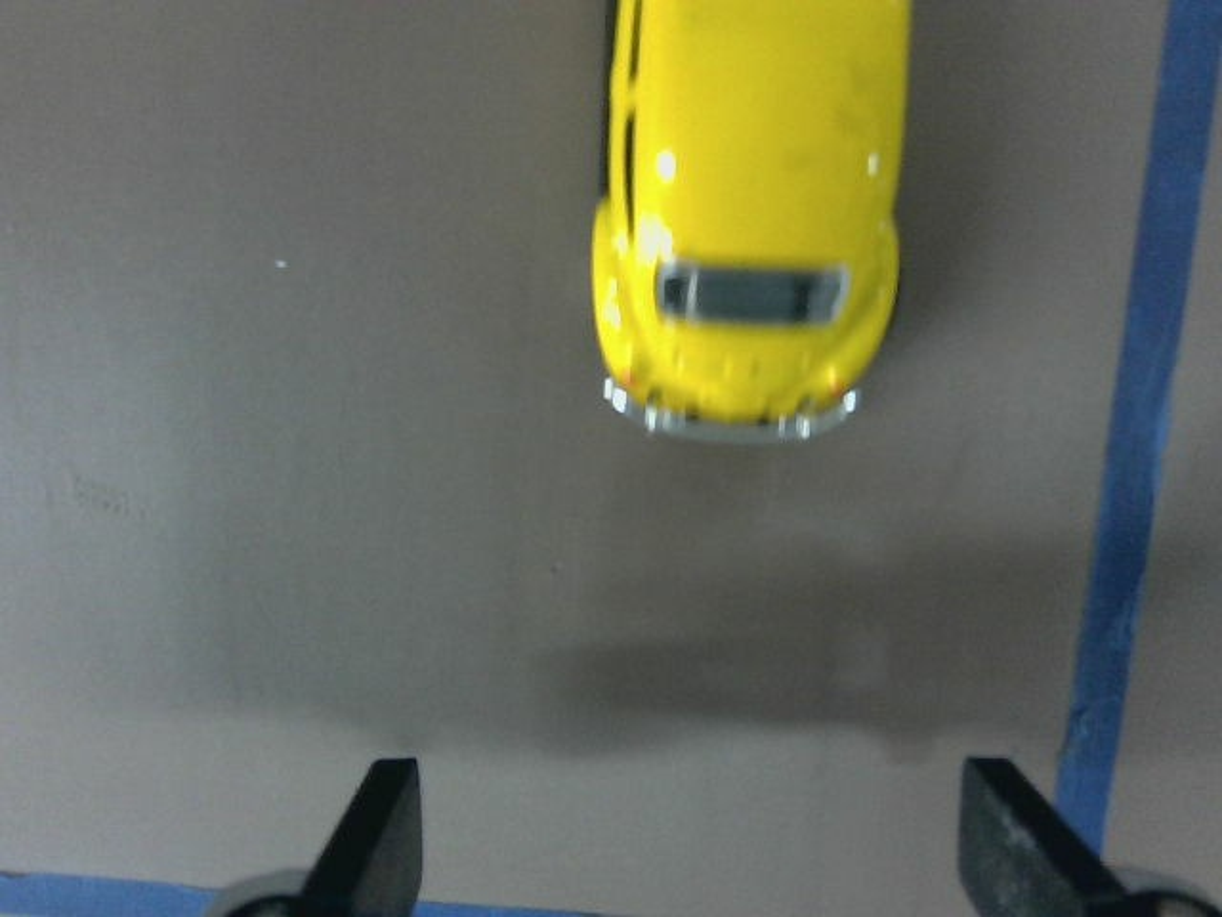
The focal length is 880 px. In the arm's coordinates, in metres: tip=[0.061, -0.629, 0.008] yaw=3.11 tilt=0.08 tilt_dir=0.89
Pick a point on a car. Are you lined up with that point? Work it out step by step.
Car: at (749, 213)
Going straight down, the gripper lands at: (682, 747)
Offset right in the picture ≈ 0.008 m
Offset up in the picture ≈ 0.096 m
Picture right, in the arm's axes = (cos(yaw), sin(yaw)) = (cos(3.11), sin(3.11)) = (-1.000, 0.032)
Picture up, in the arm's axes = (-sin(yaw), cos(yaw)) = (-0.032, -1.000)
Move = offset right · picture right + offset up · picture up = 0.008 · (-1.000, 0.032) + 0.096 · (-0.032, -1.000) = (-0.011, -0.096) m
Goal = tip + move = (0.061, -0.629) + (-0.011, -0.096) = (0.050, -0.725) m
Distance to move = √((-0.011)² + (-0.096)²) = 0.097 m
Lined up (within 0.02 m)? 0.097 ≥ 0.02, so no
